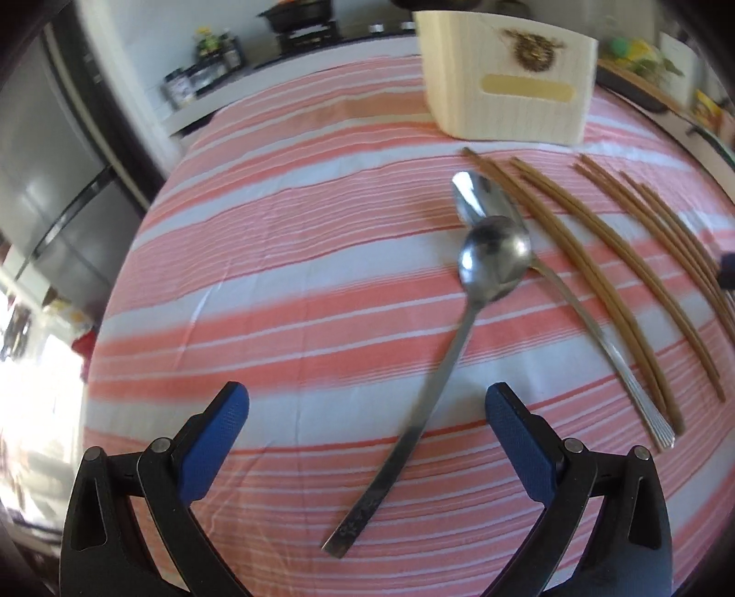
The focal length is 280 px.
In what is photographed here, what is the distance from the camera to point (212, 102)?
18.37 inches

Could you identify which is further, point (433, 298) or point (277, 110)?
point (277, 110)

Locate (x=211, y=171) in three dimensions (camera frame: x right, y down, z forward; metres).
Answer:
(-0.177, -0.152, 0.267)

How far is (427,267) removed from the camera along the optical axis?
0.471ft

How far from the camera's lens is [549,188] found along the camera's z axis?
0.158m

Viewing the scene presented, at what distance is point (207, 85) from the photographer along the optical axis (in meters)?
0.515

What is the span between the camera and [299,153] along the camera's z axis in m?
0.236

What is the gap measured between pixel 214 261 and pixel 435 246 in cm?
14.7

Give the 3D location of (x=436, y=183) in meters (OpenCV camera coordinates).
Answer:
(0.049, -0.084, 0.179)

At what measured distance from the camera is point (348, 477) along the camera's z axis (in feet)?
0.319

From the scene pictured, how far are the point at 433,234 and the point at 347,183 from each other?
0.082 metres

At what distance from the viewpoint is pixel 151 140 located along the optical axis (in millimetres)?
443

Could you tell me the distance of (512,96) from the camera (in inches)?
6.62

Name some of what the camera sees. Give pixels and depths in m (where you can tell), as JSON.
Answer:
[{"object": "long-handled steel spoon", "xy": [494, 264], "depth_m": 0.117}, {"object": "pink-and-white striped tablecloth", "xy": [285, 257], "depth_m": 0.166}, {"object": "ribbed handle", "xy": [629, 376]}]

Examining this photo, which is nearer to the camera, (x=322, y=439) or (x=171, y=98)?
(x=322, y=439)

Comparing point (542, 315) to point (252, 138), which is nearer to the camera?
point (542, 315)

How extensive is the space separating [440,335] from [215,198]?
0.760ft

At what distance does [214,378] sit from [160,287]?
0.109m
